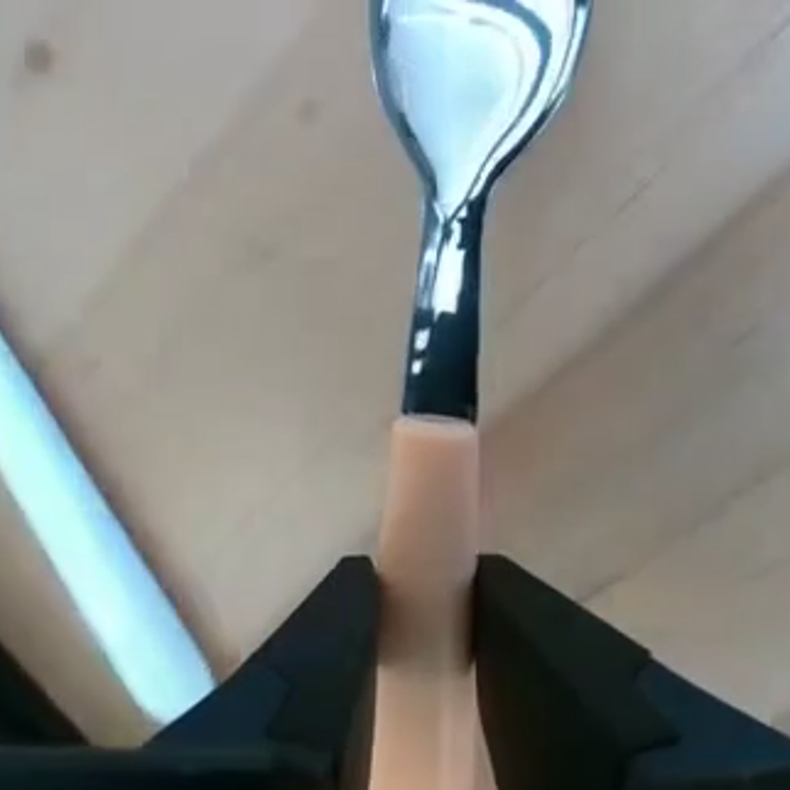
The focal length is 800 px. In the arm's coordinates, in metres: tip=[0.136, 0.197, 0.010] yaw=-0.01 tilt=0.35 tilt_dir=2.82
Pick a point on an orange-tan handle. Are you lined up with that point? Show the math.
Orange-tan handle: pixel (428, 531)
Where the gripper would land: (419, 588)
Gap right in the picture ~ 0.003 m
Gap up in the picture ~ 0.012 m
Picture right, in the arm's axes = (cos(yaw), sin(yaw)) = (cos(-0.01), sin(-0.01)) = (1.000, -0.010)
Picture up, in the arm's axes = (-sin(yaw), cos(yaw)) = (0.010, 1.000)
Move = gap right * picture right + gap up * picture up = 0.003 * (1.000, -0.010) + 0.012 * (0.010, 1.000) = (0.003, 0.012) m
Target = tip + move = (0.136, 0.197) + (0.003, 0.012) = (0.139, 0.209) m
Length of the move = sqrt(0.003**2 + 0.012**2) = 0.012 m
Lined up (within 0.02 m)? 0.012 < 0.02, so yes
